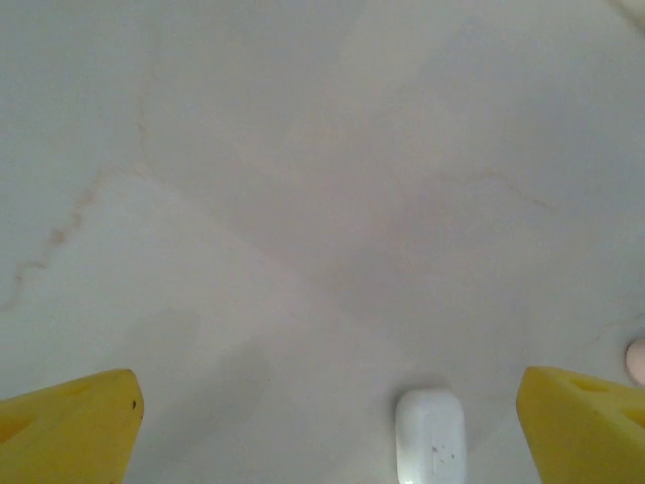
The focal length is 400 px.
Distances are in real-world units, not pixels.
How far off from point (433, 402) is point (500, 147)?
21.2cm

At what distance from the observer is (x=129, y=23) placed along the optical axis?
23.5cm

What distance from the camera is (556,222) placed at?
335mm

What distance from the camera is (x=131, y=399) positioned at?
0.292 ft

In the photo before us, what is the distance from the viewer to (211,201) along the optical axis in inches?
9.08

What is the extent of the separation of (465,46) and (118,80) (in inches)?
10.86

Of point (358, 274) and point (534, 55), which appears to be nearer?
point (358, 274)

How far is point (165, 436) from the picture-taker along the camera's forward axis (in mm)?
197

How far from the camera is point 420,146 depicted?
297 mm

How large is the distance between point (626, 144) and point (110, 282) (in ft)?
1.553

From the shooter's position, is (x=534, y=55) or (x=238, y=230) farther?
(x=534, y=55)

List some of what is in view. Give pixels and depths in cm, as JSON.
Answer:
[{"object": "case", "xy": [430, 436], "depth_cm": 23.7}]

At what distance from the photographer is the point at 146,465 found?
0.628 feet

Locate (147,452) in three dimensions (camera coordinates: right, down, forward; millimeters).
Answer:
(-86, 104, 193)

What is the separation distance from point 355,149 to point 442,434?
19.1 centimetres

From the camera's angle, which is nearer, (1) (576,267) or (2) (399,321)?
(2) (399,321)

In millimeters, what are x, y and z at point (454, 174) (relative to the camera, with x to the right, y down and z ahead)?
(100, -51, 303)

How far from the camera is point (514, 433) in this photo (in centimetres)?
27.3
